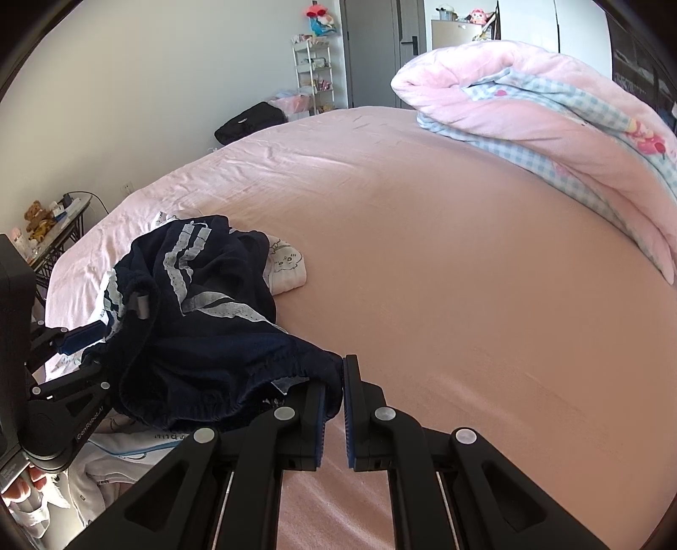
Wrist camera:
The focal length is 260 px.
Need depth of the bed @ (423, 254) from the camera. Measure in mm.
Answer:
251
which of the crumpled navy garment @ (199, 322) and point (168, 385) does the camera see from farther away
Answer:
crumpled navy garment @ (199, 322)
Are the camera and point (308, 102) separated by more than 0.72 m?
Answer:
yes
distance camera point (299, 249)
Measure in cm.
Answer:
26.7
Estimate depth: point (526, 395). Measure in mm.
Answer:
145
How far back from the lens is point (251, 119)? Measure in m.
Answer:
1.375
